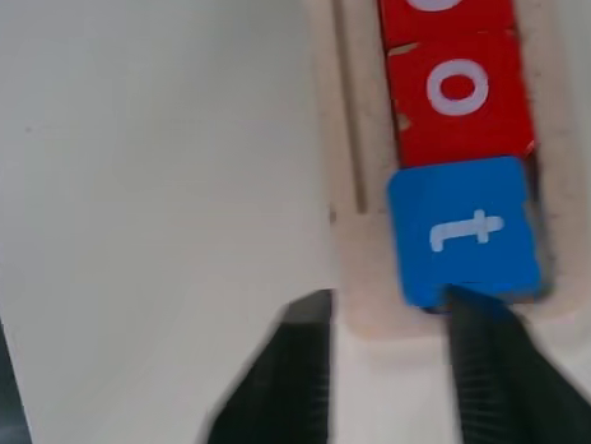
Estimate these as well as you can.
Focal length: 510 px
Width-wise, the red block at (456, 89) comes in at 1.2 inches.
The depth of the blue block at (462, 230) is 4.4 inches.
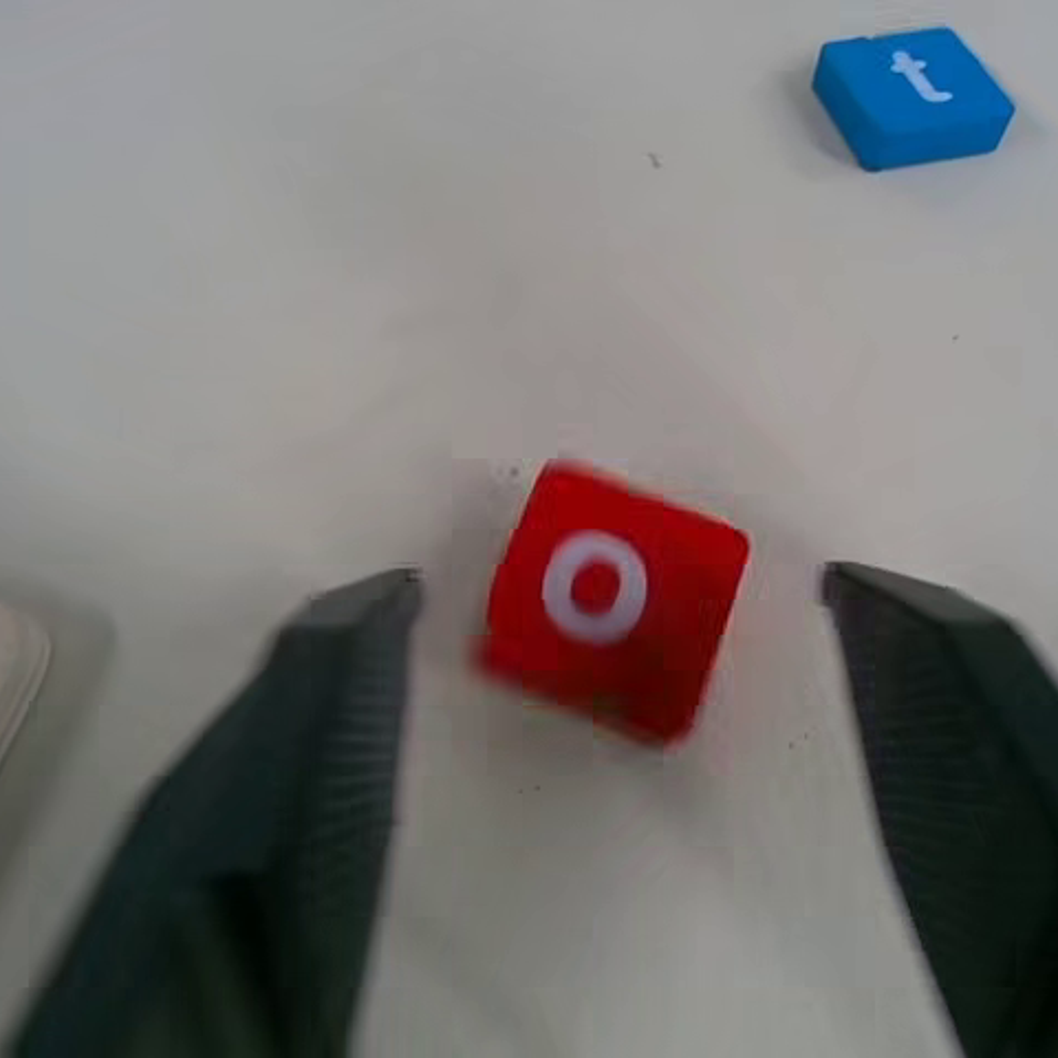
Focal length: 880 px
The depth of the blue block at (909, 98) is 7.0 inches.
